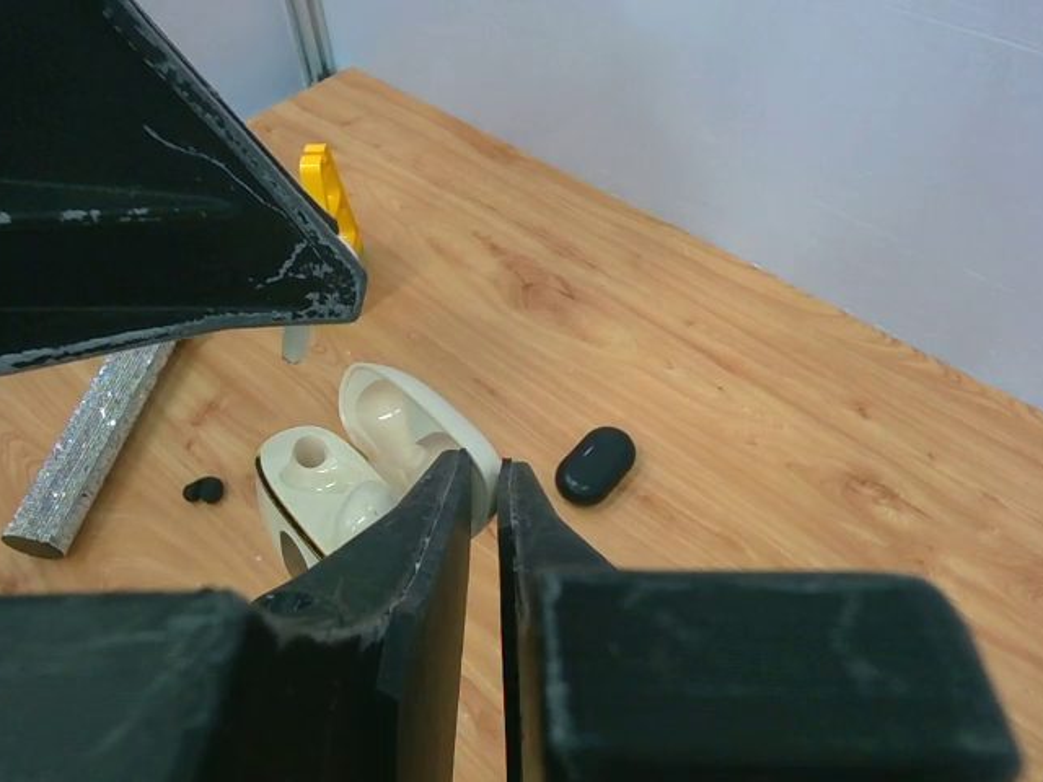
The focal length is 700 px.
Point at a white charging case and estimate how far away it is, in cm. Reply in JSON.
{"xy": [330, 487], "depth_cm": 15.3}
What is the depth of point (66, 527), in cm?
45.5
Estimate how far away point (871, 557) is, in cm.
45.8
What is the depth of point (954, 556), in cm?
45.8
